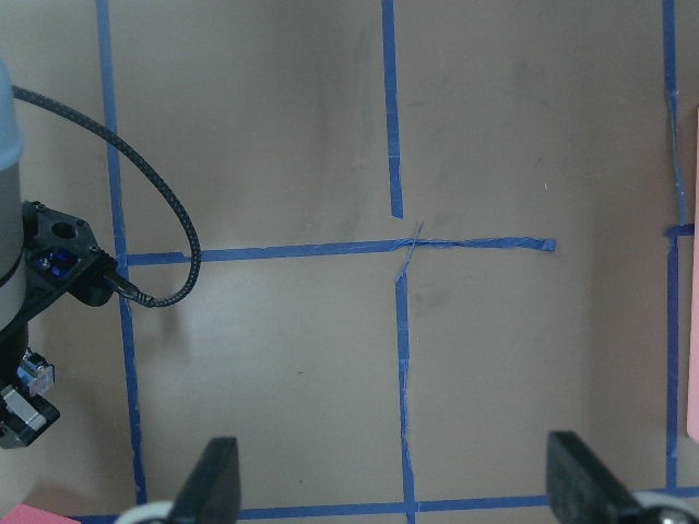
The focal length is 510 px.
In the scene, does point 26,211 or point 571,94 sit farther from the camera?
point 571,94

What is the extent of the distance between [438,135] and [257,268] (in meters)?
0.192

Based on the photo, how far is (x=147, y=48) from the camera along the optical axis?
428 mm

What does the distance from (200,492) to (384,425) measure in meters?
0.354

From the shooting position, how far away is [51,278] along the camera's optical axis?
33.7 centimetres

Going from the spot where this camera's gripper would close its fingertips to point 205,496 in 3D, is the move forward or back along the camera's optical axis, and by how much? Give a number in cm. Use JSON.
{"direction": "back", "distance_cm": 4.6}

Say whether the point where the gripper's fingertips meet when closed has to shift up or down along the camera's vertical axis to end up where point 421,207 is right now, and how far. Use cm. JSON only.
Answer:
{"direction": "up", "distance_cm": 10.6}

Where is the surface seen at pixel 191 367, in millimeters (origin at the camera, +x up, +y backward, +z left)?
(-92, -449, 141)

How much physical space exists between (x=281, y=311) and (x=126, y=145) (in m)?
0.195

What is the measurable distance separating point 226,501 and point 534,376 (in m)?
0.371

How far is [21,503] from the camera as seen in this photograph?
461mm

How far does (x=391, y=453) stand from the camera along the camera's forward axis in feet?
1.487

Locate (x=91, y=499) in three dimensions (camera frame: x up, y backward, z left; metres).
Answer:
(-0.215, -0.460, 0.237)

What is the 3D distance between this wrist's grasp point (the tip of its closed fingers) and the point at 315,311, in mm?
287

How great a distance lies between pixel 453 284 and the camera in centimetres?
44.1

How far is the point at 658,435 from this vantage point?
1.473 feet

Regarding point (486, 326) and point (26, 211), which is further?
point (486, 326)

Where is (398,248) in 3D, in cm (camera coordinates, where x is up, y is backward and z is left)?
(1.4, -43.9, -4.1)

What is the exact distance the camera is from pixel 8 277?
0.945 ft

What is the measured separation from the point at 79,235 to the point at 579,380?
1.380 ft

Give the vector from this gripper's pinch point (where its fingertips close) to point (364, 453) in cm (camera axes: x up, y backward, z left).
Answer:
(-11.2, -29.3, 0.0)

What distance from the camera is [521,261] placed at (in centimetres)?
43.8

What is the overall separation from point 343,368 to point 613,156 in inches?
11.58

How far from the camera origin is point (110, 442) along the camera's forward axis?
455 mm
